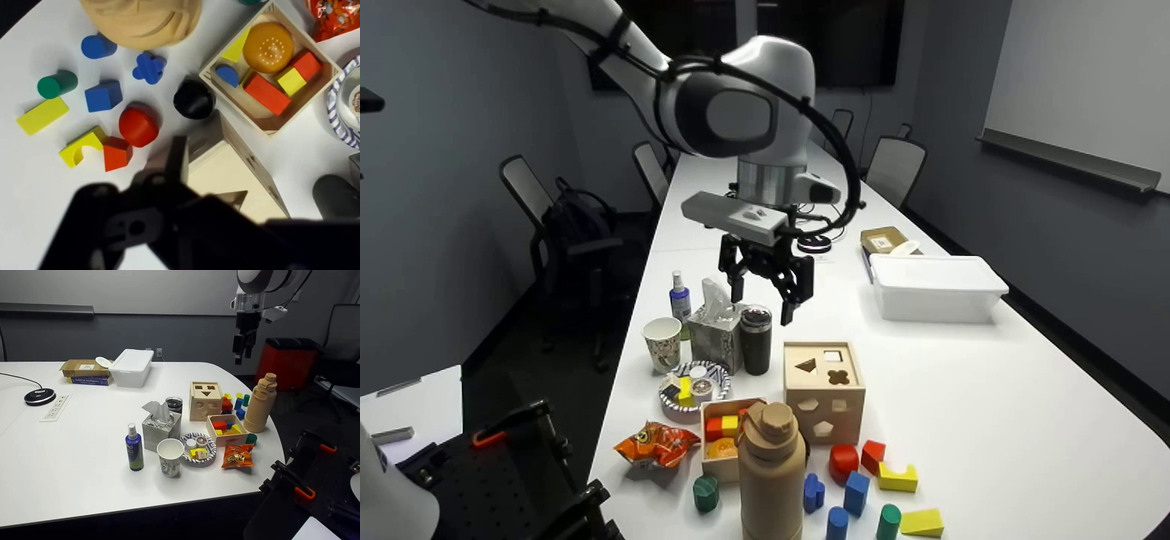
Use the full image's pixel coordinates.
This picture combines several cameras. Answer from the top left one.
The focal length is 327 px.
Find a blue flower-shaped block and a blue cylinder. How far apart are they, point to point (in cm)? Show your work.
Blue flower-shaped block: pixel (150, 67), depth ≈ 43.3 cm
Blue cylinder: pixel (99, 47), depth ≈ 40.3 cm
Difference in the image plane ≈ 6.1 cm
Depth difference = 43.3 − 40.3 = 3.0 cm
Straight-line distance = √(difference in the image plane² + depth difference²) = √(6.1² + 3.0²) = 6.8 cm
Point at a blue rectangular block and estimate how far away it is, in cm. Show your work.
Position in the image: (104, 96)
Opposite edges: (101, 83), (106, 110)
Size in the image = √((106 − 101)² + (110 − 83)²) = 27 px
True size ≈ 3.7 cm
Depth = focal length × true size ÷ size in the image = 327 × 3.7 ÷ 27 = 44.8 cm
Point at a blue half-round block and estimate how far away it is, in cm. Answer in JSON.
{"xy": [227, 76], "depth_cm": 44.2}
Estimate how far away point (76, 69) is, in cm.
46.9
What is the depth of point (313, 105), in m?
0.492
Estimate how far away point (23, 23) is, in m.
0.450
